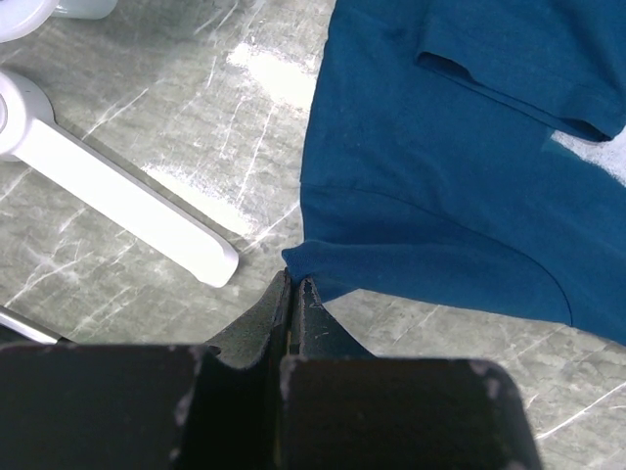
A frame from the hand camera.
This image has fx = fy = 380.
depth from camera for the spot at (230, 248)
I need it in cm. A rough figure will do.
27 centimetres
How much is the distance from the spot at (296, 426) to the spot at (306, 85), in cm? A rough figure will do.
26 centimetres
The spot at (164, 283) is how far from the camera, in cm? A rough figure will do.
29 centimetres
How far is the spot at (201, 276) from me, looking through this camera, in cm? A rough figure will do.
26 centimetres
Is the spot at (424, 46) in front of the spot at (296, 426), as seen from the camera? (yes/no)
No
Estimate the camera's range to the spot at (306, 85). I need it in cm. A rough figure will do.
26 centimetres
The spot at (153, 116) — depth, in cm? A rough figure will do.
27 centimetres
